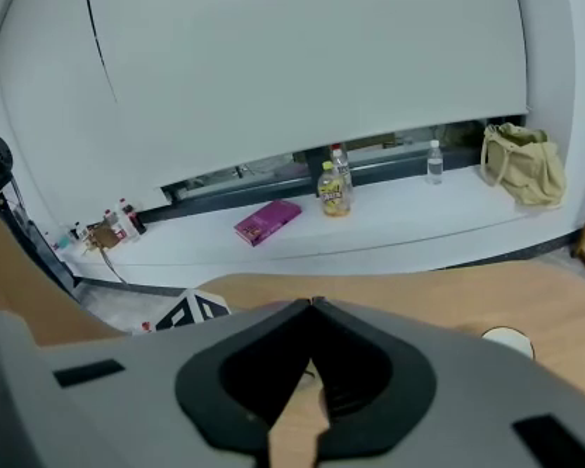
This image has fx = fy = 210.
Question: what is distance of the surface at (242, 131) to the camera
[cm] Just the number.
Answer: 72.3

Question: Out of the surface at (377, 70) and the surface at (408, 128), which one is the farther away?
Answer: surface at (408, 128)

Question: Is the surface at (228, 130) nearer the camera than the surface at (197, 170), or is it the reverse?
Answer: surface at (228, 130)

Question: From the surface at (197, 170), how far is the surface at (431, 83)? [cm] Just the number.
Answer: 96.7

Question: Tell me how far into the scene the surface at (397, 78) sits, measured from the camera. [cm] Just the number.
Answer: 51.7

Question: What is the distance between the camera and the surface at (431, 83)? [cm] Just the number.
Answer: 50.2

